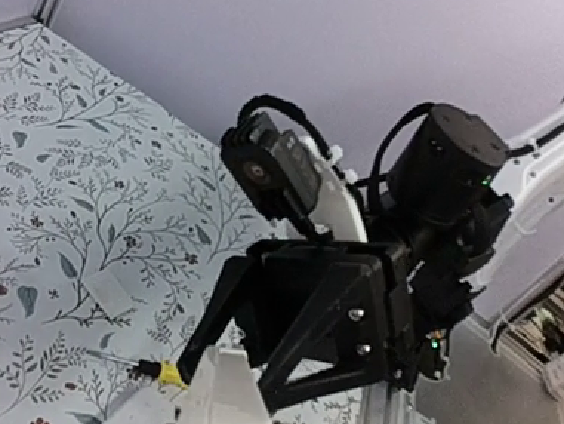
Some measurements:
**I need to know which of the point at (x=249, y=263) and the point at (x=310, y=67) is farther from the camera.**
the point at (x=310, y=67)

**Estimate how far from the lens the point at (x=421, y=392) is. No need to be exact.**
25 inches

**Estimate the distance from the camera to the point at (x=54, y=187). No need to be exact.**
20 inches

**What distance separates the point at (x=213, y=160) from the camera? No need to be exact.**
30 inches

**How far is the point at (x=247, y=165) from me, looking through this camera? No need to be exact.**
10 inches

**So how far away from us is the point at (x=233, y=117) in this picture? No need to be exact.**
32 inches

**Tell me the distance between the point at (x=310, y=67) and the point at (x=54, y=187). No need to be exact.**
17 inches

